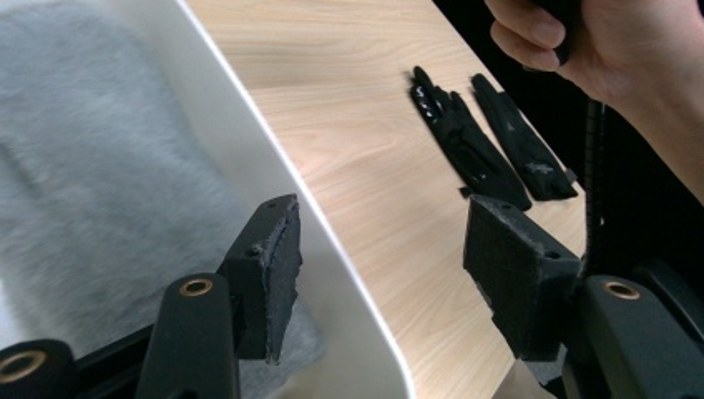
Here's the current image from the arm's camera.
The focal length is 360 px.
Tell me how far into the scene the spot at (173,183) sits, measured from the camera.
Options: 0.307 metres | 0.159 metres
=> 0.159 metres
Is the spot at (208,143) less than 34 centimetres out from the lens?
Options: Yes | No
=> Yes
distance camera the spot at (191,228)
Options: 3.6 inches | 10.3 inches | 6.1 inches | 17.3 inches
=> 6.1 inches
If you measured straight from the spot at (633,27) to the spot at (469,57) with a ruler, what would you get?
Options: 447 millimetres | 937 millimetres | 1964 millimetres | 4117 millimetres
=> 447 millimetres
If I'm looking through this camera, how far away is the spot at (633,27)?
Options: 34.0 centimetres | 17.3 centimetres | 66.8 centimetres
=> 17.3 centimetres
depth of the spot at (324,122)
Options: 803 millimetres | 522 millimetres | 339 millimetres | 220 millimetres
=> 339 millimetres
